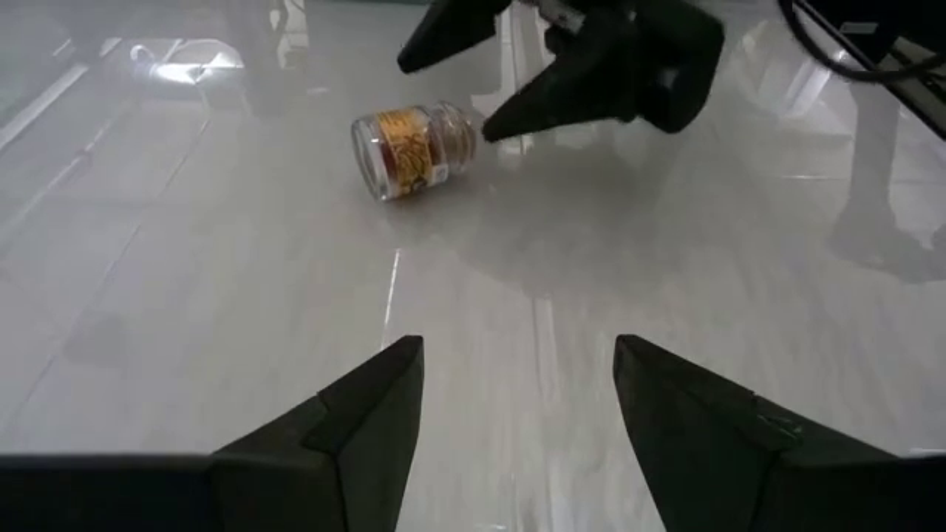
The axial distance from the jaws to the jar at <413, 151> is 13.9 centimetres.
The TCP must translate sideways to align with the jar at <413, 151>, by 4.1 centimetres to the left.
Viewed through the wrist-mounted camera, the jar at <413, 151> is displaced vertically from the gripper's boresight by 3.1 centimetres up.
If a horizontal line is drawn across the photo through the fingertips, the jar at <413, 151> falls above it.
